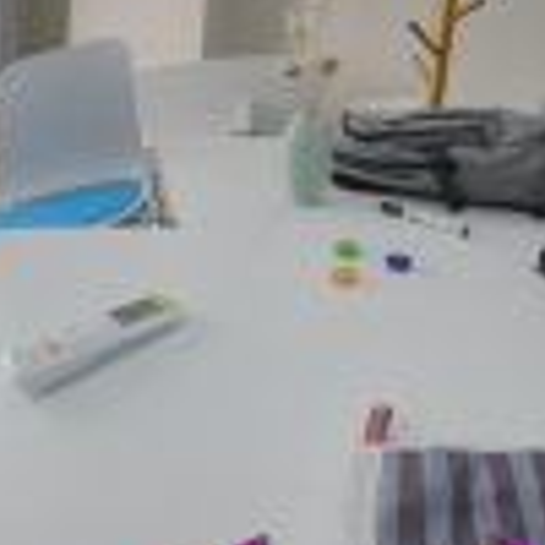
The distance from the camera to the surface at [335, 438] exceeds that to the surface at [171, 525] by 0.057 m.
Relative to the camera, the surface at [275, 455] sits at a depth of 0.283 m.
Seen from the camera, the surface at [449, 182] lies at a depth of 0.704 m.
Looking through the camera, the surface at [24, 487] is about 0.259 m away.
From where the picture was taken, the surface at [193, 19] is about 2.332 m away.
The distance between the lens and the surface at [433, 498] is 0.234 m.
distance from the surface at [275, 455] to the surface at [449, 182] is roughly 0.563 m
